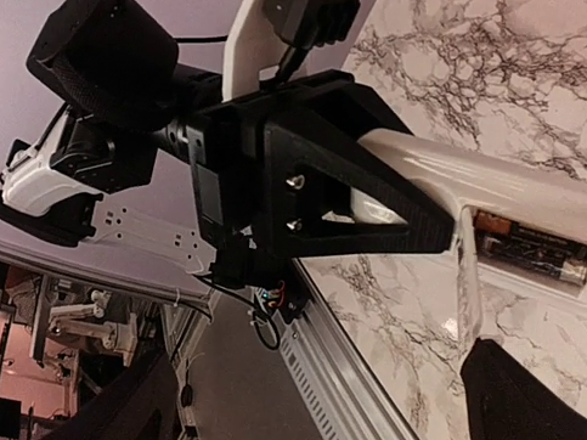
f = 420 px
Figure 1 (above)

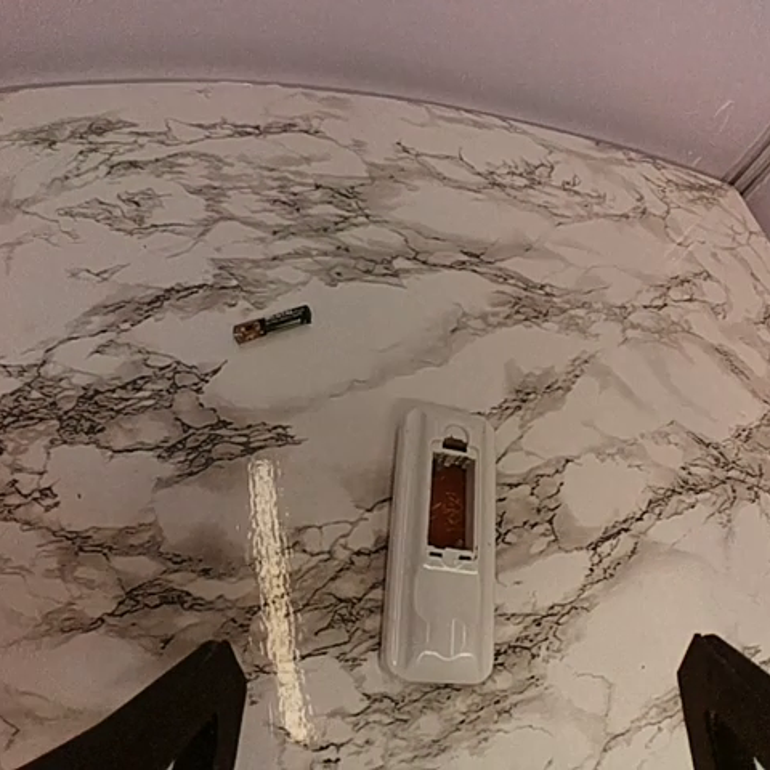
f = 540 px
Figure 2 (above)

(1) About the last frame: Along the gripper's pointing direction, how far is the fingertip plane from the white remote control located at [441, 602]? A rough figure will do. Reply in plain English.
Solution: 10 centimeters more.
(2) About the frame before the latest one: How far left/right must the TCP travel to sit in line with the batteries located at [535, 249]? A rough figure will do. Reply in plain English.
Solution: Around 8 centimeters right.
